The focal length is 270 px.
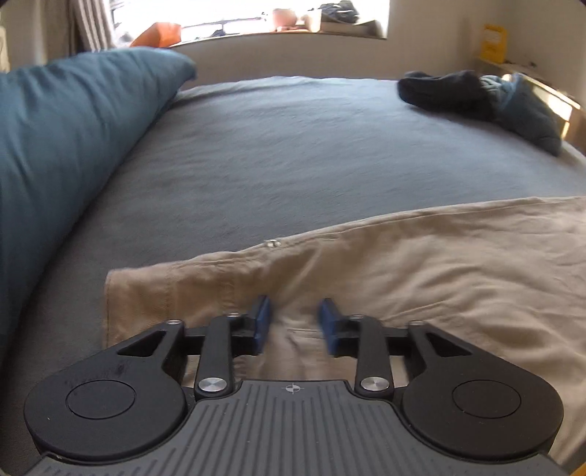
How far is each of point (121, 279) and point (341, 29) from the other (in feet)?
5.334

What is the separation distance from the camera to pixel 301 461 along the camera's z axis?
40 mm

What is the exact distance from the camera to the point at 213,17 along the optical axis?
136.7 cm

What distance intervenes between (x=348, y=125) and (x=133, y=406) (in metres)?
0.426

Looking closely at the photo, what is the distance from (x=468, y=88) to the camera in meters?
0.448

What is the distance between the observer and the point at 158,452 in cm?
3.8

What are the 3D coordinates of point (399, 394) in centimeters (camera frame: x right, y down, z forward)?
(2.7, 3.9, 5.9)

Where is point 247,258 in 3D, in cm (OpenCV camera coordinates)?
(-2.9, 1.1, 17.0)

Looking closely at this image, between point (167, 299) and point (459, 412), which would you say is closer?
point (459, 412)

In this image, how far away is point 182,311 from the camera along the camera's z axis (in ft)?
0.467

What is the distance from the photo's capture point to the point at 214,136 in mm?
370

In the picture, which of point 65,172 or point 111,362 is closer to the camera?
point 111,362

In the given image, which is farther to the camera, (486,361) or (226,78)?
(226,78)

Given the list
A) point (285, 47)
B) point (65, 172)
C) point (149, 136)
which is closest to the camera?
point (65, 172)

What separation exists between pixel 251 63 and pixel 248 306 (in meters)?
1.363

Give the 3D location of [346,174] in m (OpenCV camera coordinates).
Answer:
(0.056, -0.071, 0.286)

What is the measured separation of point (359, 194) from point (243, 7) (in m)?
1.970

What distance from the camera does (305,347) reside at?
0.469ft

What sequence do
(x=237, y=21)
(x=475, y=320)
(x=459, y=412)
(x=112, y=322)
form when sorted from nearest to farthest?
(x=459, y=412)
(x=112, y=322)
(x=475, y=320)
(x=237, y=21)

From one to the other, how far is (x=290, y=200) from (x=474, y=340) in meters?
0.193

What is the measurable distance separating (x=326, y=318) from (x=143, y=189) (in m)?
0.254

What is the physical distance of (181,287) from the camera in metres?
0.146

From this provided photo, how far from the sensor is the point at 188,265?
0.507 feet
